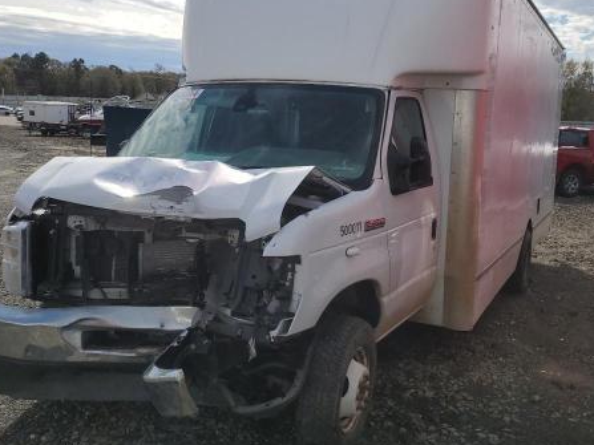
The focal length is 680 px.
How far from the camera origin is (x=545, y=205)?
386 inches

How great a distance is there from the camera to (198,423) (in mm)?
4280

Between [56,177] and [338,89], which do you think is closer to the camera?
[56,177]

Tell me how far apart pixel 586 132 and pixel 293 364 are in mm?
17870

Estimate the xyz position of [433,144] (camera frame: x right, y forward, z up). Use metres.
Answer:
(1.03, 5.09, 0.59)

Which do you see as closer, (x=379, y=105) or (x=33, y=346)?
(x=33, y=346)

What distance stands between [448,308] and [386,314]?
3.53 feet

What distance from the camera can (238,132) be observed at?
4685 mm

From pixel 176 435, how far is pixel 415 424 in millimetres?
1536

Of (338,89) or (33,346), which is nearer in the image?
(33,346)

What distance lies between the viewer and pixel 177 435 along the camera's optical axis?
163 inches

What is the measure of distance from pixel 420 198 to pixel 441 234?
56 cm

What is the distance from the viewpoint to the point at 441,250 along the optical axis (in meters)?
5.23

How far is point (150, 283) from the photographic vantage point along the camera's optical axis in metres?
3.81

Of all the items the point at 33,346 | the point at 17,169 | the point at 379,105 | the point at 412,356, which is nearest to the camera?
the point at 33,346

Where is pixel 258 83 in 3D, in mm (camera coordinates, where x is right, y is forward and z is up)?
(-282, 4952, 1024)

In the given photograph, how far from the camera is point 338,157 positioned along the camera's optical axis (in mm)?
4395

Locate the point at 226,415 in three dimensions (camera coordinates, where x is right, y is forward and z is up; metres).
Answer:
(-0.45, 4.39, -1.24)

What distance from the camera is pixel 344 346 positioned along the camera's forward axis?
3.78 meters

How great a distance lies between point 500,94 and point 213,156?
254 cm

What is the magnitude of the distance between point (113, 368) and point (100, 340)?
17 centimetres

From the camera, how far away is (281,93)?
4.81 meters

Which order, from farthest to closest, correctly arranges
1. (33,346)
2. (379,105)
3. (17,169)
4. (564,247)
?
(17,169)
(564,247)
(379,105)
(33,346)
